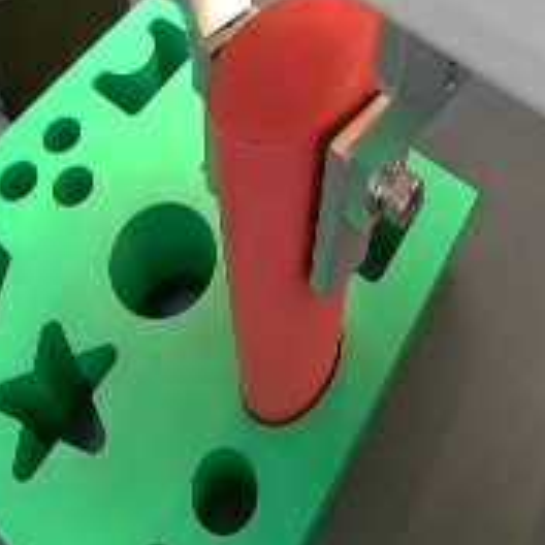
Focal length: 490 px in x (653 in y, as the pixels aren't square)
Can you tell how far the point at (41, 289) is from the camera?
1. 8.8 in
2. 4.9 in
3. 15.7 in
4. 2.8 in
1. 8.8 in
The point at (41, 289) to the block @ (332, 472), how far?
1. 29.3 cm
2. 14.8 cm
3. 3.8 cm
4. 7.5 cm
2. 14.8 cm
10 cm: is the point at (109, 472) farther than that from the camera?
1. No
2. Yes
2. Yes
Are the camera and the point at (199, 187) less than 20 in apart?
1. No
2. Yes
2. Yes
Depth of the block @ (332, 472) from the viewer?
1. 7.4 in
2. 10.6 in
1. 7.4 in
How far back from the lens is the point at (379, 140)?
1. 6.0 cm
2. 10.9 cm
2. 10.9 cm
